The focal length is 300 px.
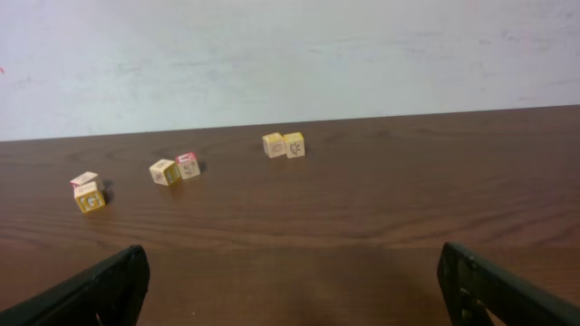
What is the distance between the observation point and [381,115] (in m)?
0.582

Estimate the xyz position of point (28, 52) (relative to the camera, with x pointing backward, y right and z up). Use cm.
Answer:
(-60.1, -53.4, 22.5)

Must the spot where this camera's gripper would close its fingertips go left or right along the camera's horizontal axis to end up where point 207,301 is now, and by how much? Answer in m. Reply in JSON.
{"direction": "left", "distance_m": 0.075}

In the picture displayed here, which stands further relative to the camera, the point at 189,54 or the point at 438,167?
the point at 189,54

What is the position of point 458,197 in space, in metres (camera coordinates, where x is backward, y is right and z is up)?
(-0.356, 0.208, -0.044)

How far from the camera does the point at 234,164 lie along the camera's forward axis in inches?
19.37

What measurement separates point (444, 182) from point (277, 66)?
35.1 cm

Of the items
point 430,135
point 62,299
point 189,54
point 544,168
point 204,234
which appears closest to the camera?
point 62,299

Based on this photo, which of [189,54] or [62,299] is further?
[189,54]

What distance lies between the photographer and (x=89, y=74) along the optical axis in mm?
609

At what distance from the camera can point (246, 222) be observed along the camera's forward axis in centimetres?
36.6

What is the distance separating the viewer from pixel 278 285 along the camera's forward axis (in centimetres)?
28.3

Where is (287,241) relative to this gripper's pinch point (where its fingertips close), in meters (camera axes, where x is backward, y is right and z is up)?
(-0.236, 0.001, -0.055)

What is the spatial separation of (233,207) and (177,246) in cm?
8.5

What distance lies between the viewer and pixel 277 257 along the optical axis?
31.2cm

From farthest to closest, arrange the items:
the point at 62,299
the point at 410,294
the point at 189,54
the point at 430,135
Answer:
the point at 189,54 > the point at 430,135 > the point at 410,294 > the point at 62,299

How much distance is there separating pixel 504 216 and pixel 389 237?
131 millimetres

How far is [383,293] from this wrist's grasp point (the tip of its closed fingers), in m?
0.205

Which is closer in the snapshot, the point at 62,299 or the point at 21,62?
the point at 62,299

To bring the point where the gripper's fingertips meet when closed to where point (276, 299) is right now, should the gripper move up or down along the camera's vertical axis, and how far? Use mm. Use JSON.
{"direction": "down", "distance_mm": 92}

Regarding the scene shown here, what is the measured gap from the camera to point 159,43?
1.838 ft

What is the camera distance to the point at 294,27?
0.519 meters

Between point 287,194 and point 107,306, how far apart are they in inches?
12.92

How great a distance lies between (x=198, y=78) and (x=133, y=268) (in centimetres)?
55.0

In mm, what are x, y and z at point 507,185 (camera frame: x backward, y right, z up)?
(-365, 275, -29)

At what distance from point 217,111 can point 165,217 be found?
28.8 centimetres

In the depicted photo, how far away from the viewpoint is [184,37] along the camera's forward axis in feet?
1.802
